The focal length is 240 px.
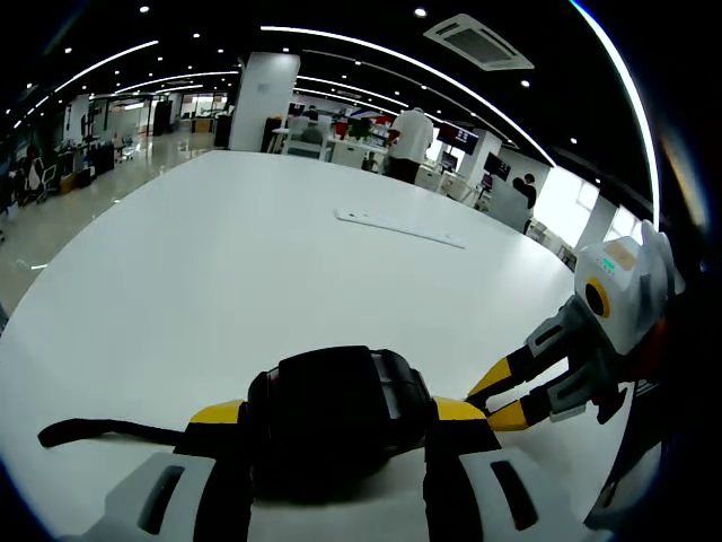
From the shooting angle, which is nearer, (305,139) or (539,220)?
(305,139)

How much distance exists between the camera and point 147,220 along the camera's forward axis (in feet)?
0.829

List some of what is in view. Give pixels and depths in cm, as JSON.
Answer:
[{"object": "case", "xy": [336, 416], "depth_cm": 6.7}]

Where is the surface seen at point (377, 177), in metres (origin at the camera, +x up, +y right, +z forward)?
(0.419, 0.114, 0.854)

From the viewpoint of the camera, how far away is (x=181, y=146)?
348.9 cm

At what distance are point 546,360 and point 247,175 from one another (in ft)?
2.084

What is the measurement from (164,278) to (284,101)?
19.005ft

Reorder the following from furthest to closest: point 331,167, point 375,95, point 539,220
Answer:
1. point 375,95
2. point 539,220
3. point 331,167

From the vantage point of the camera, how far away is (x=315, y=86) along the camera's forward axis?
15.958 ft

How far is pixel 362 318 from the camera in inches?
8.95

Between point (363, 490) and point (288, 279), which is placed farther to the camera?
point (288, 279)

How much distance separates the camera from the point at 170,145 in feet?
11.151

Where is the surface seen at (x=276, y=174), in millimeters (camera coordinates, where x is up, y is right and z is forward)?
(288, -182, 550)

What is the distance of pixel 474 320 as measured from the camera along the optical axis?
0.912ft

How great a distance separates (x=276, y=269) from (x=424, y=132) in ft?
9.218

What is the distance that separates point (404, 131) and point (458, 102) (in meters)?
3.735

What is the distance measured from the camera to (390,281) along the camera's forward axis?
29.1 centimetres

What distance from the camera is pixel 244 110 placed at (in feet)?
12.682
